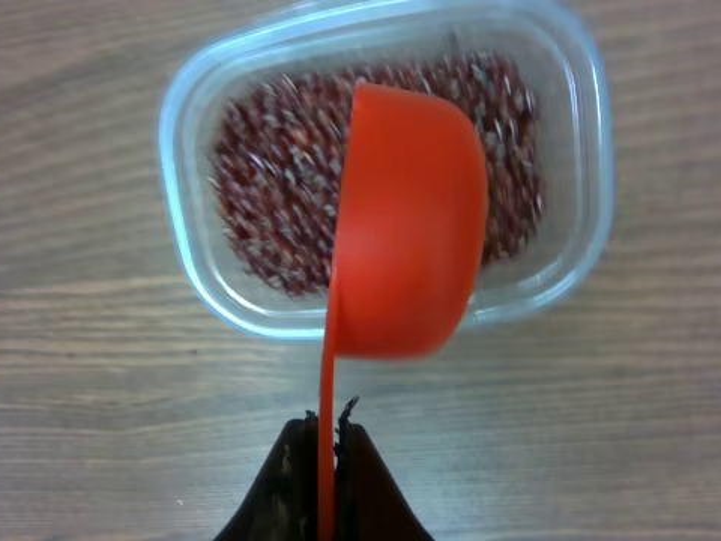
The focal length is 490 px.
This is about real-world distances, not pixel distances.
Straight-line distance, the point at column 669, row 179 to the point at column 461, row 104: 11 cm.
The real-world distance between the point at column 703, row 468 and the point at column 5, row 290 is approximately 40 cm.
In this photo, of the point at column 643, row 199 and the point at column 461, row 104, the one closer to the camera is the point at column 461, row 104.
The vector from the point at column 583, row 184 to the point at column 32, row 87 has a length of 27 cm.
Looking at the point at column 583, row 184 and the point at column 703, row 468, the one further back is the point at column 703, row 468.
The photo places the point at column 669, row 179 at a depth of 23 cm.
